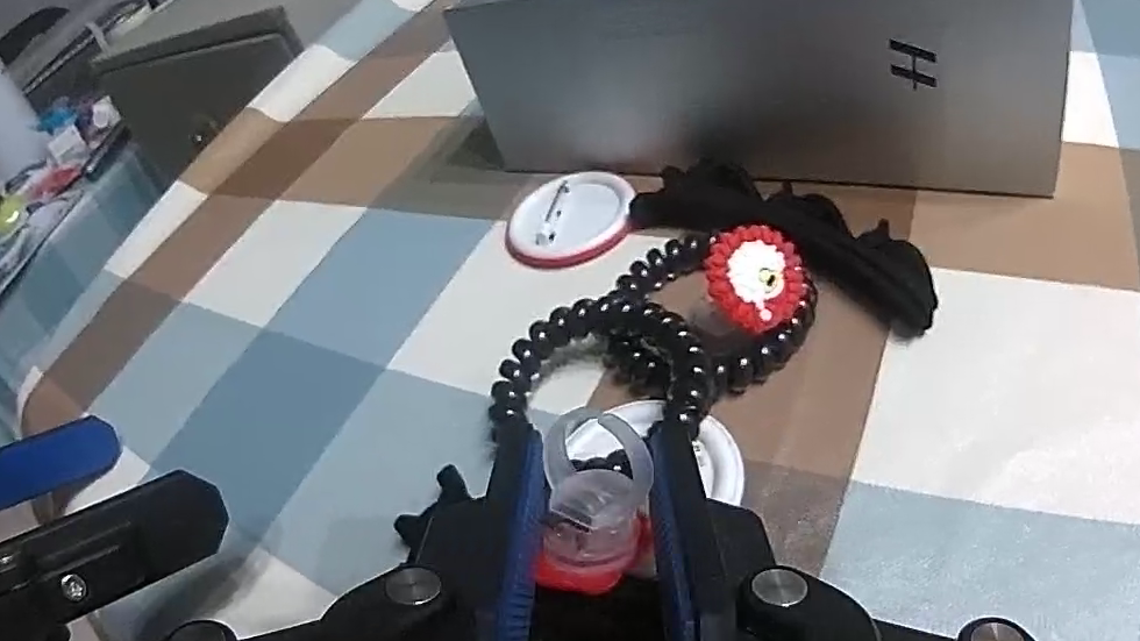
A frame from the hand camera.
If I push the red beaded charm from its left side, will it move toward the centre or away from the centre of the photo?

away from the centre

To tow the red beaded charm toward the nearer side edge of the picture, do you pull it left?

no

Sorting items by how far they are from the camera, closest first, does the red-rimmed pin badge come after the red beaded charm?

yes

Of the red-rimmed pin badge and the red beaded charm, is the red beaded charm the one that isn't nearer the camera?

no

